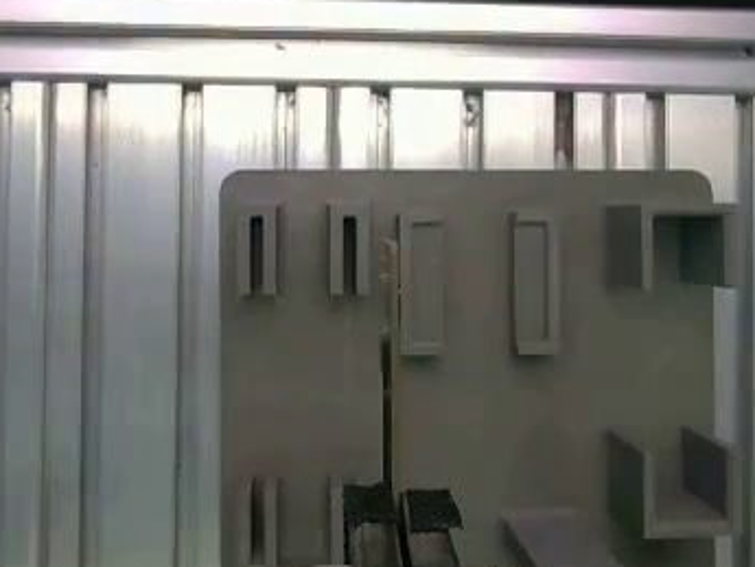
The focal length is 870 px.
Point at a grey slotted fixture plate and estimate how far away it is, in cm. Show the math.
Location: (554, 353)
Edges: (222, 386), (712, 386)
Size in pixels = 712 − 222 = 490 px
Actual size ≈ 20.6 cm
Distance = focal length × actual size ÷ size in pixels = 870 × 20.6 ÷ 490 = 36.6 cm
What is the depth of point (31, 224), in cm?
36.3
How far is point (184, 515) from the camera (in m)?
0.363
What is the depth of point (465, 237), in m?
0.361
